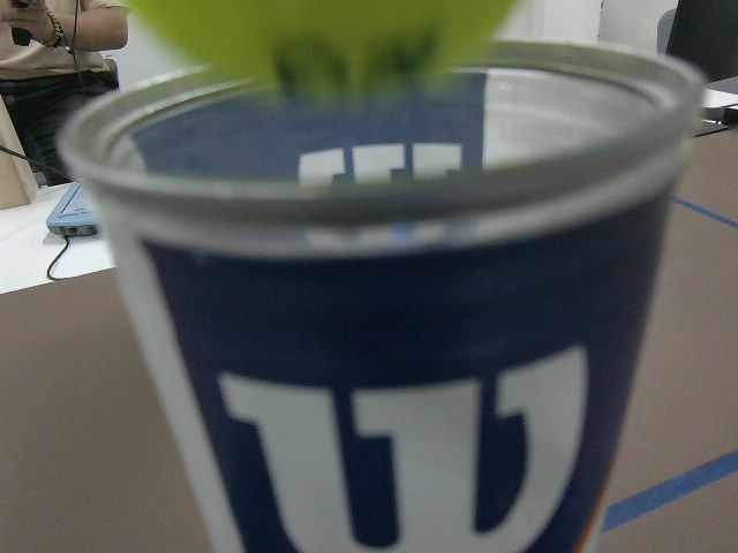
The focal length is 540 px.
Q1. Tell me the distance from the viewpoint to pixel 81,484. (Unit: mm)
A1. approx. 296 millimeters

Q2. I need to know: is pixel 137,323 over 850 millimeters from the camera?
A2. nope

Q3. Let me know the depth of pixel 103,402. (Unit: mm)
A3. approx. 353 millimeters

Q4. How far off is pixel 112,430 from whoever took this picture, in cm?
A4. approx. 33.0 centimeters

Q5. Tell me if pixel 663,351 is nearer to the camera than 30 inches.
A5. yep

